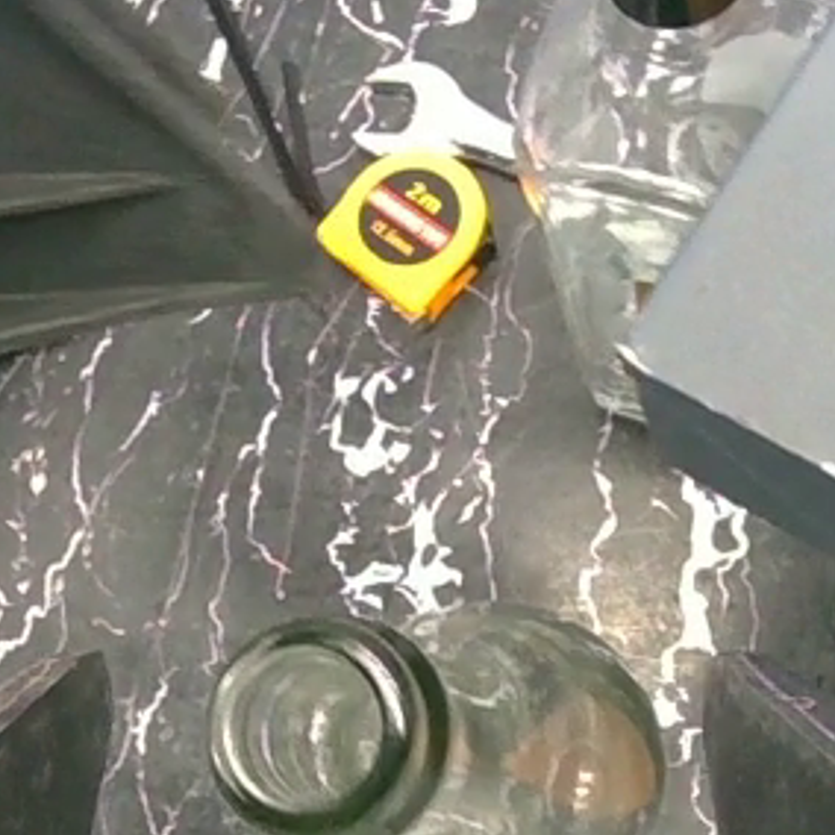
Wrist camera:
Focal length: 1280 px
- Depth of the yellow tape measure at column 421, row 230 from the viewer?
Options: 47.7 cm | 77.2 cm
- 47.7 cm
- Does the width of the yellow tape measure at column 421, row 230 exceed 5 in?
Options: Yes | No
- No
